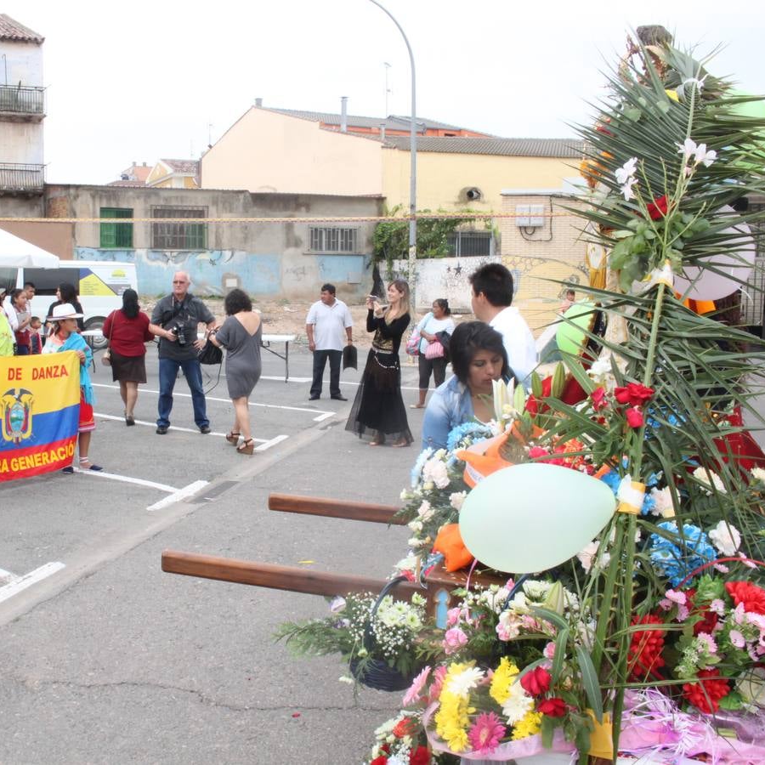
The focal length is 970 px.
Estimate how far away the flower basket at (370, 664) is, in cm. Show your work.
Edges: (392, 577), (398, 692)
True span ≈ 38.1 cm
Span in the image = sqrt((398 - 392)^2 + (692 - 577)^2) = 115 px
Distance from the camera = focal length * true span / span in the image = 970 * 38.1 / 115 = 321.4 cm
